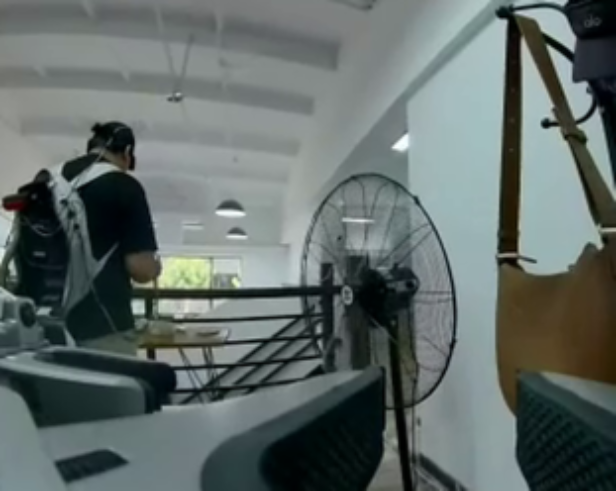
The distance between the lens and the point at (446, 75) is 1.32 m.
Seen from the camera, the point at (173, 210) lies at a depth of 5.74 m.
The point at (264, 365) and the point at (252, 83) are 3.24 m apart.
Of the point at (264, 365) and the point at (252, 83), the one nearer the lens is the point at (264, 365).
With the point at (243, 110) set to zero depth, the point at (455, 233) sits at -3.01 m.
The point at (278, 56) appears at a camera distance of 3.23 m.
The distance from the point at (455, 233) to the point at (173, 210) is 5.42 m.
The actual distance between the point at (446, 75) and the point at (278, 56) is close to 2.47 m.
